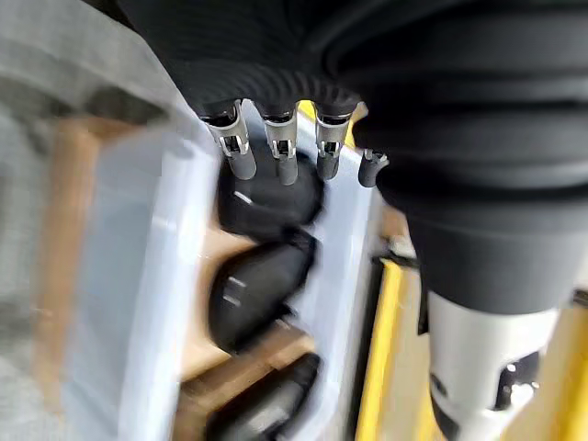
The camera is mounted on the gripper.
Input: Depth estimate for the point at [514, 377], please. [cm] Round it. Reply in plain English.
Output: The depth of the point at [514, 377] is 6 cm.
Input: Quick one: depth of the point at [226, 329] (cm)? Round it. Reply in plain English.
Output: The z-distance from the camera to the point at [226, 329] is 35 cm.
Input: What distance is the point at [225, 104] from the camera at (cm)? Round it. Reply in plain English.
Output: The estimated depth of the point at [225, 104] from the camera is 10 cm.
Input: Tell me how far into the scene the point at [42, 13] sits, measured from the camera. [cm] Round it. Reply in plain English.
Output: In camera coordinates, the point at [42, 13] has a depth of 50 cm.
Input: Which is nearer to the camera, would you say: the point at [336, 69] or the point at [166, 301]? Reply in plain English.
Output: Measured from the camera, the closer of the point at [336, 69] and the point at [166, 301] is the point at [336, 69].
